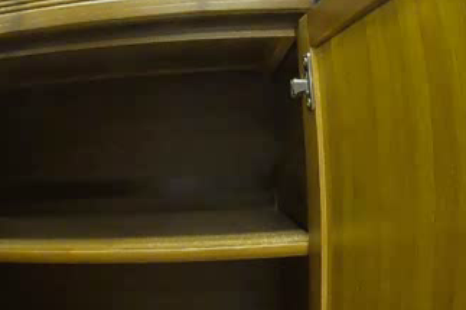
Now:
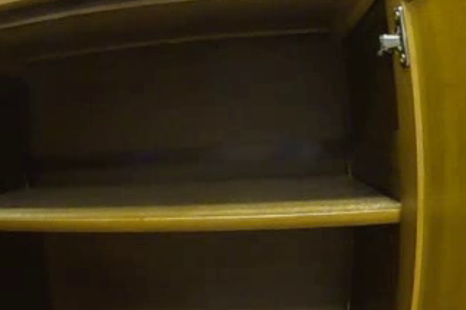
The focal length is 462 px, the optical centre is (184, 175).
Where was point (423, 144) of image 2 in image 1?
[325, 183]
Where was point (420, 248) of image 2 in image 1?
[325, 280]
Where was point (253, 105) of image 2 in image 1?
[184, 138]
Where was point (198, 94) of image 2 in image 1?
[132, 127]
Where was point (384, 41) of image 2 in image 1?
[295, 84]
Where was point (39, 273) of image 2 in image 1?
out of view
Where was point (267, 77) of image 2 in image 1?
[199, 110]
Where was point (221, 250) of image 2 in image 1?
[154, 277]
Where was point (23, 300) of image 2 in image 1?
out of view
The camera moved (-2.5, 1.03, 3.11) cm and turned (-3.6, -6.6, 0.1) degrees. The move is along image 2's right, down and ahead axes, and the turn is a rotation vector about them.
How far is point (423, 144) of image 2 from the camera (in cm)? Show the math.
Match in image 1: (325, 183)
Lens distortion: too large to triangulate
Depth ≈ 32.9 cm
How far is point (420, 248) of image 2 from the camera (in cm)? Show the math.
Match in image 1: (325, 280)
Lens distortion: too large to triangulate
Depth ≈ 33.6 cm
